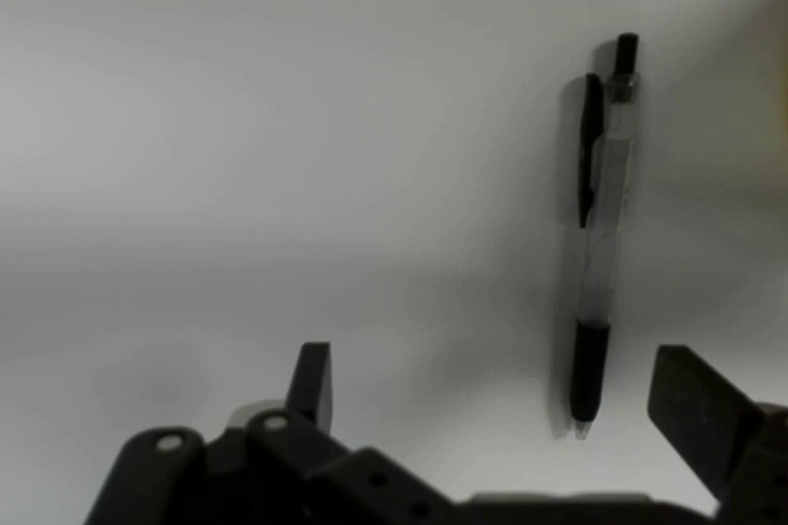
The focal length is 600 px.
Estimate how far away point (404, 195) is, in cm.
18.9
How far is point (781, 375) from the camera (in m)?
0.214
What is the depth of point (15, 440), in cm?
24.0
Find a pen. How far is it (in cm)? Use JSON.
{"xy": [606, 141], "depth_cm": 17.1}
